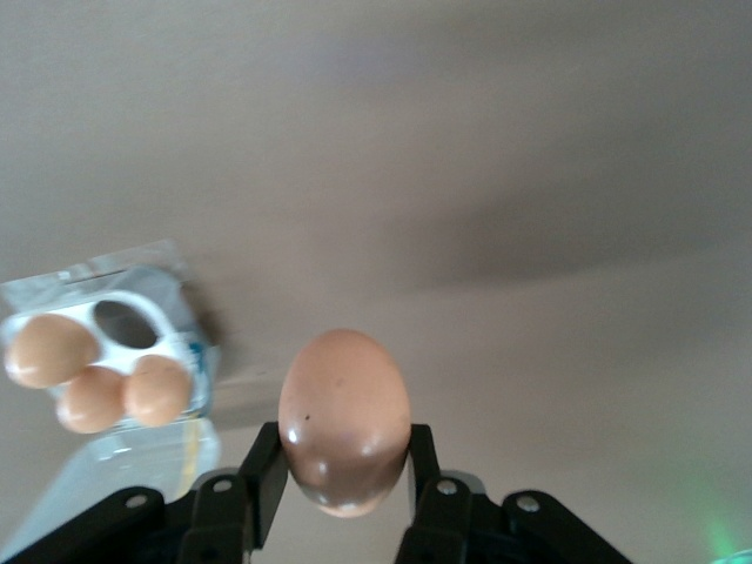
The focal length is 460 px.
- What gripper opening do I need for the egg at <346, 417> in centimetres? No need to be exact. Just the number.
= 4
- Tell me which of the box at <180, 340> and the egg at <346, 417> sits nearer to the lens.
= egg
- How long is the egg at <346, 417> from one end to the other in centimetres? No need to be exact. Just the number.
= 6
